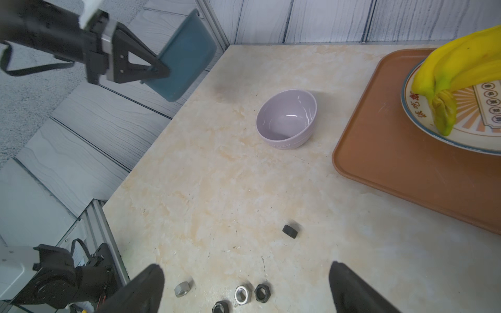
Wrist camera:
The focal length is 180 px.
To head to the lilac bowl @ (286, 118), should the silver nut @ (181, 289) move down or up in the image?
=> up
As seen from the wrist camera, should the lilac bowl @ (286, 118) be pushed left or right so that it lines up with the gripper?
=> left
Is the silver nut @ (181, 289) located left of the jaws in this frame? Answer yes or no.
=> yes
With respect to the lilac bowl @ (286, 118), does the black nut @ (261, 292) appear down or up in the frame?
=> down
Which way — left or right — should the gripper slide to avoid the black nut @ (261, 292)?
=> left
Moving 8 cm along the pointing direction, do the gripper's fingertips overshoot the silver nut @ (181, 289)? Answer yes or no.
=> no
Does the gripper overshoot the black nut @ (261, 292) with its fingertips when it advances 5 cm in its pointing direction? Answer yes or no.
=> no
